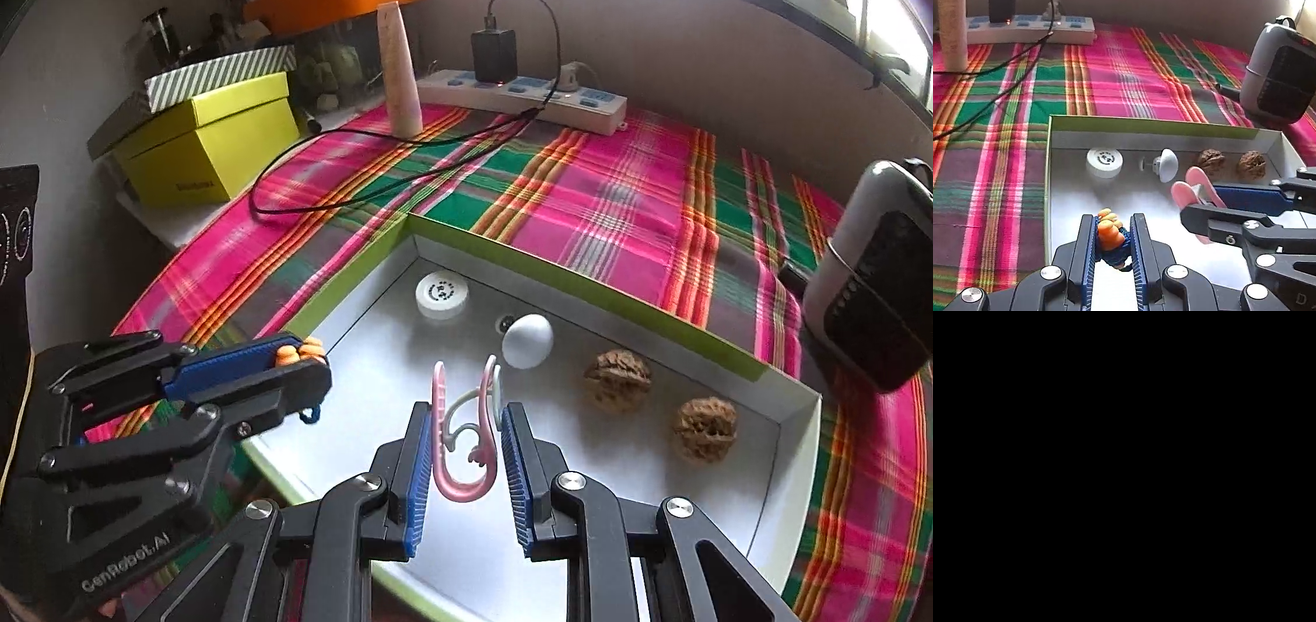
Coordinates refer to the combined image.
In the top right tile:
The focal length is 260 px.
Question: Give me the depth of the spot at pixel column 1077, row 276.
Answer: 7.6 centimeters

Question: How much distance separates the camera from the small orange-and-blue toy seen at column 1110, row 235?
Answer: 11.0 centimeters

Question: The box seen at column 1154, row 124 and the spot at pixel column 1289, row 197: which one is nearer to the camera?
Answer: the spot at pixel column 1289, row 197

Question: Compute the norm of the vector from the small orange-and-blue toy seen at column 1110, row 235 to the box seen at column 1154, row 124.
Answer: 12.1 centimeters

Question: Is the spot at pixel column 936, row 200 nearer than 8.4 centimeters to the camera or not? Return a boolean.
Answer: false

